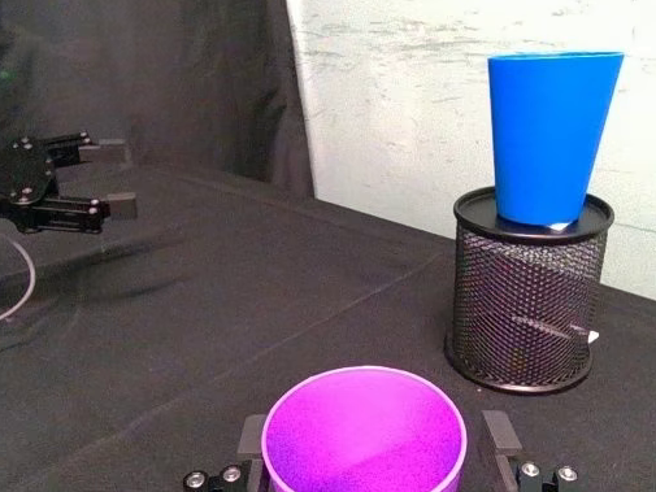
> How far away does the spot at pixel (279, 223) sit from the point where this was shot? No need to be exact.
0.57 m.
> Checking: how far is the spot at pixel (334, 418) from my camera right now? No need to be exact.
0.19 m.
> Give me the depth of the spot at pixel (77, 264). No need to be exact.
0.50 m.
